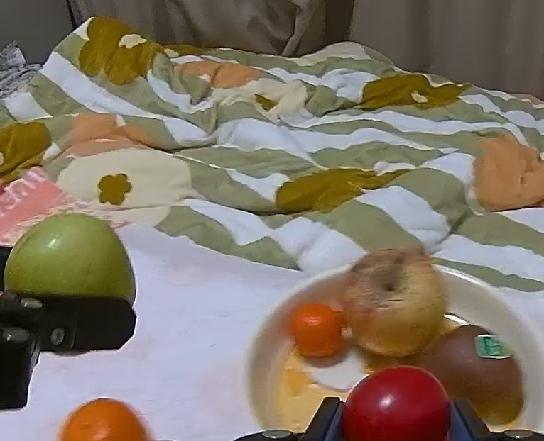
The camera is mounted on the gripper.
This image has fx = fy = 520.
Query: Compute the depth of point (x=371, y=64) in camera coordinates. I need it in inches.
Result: 51.1 inches, roughly.
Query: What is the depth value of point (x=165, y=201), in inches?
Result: Somewhere near 36.1 inches.
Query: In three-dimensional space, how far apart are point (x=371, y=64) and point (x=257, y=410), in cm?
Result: 114.3 centimetres or so.
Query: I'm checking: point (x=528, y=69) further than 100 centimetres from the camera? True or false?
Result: true
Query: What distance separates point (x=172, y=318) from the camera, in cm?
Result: Depth: 41.9 centimetres.
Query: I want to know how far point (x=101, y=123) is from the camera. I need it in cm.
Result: Somewhere near 112.2 centimetres.
